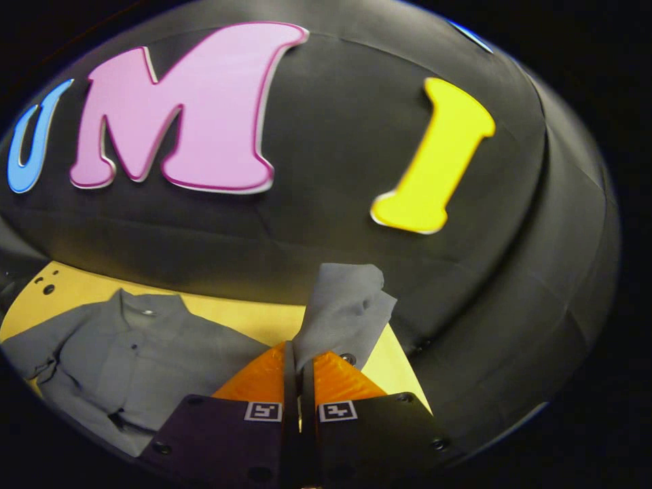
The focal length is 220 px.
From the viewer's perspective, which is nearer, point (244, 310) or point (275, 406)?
point (275, 406)

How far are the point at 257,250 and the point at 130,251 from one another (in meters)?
0.347

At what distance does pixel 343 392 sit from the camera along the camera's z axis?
0.080 metres

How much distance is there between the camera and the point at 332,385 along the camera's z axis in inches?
3.39

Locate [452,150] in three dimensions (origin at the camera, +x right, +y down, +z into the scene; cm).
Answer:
(28.8, -23.2, 37.9)

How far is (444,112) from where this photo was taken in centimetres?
32.5

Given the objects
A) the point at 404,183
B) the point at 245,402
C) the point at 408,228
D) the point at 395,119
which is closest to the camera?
the point at 245,402

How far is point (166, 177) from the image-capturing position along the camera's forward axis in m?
0.309

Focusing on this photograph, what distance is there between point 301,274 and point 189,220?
31.5 centimetres

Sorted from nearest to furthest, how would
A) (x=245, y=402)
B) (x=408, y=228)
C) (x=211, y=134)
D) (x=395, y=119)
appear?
(x=245, y=402) < (x=211, y=134) < (x=395, y=119) < (x=408, y=228)

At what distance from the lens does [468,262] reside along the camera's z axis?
24.48 inches

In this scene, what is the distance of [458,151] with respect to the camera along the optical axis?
38.0 cm

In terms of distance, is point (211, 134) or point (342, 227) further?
point (342, 227)

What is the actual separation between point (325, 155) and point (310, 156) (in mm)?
27

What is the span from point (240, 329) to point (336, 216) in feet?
1.335

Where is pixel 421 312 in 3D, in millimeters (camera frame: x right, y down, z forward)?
(365, 281, 725)

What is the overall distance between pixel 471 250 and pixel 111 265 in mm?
1097

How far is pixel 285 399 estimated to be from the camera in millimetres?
71

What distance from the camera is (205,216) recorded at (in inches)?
15.50

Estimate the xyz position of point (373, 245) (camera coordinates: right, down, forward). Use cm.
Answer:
(11.6, 0.2, 52.3)

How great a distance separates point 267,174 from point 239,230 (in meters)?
0.160

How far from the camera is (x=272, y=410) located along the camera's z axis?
5.7cm

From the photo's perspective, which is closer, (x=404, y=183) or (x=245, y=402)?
(x=245, y=402)
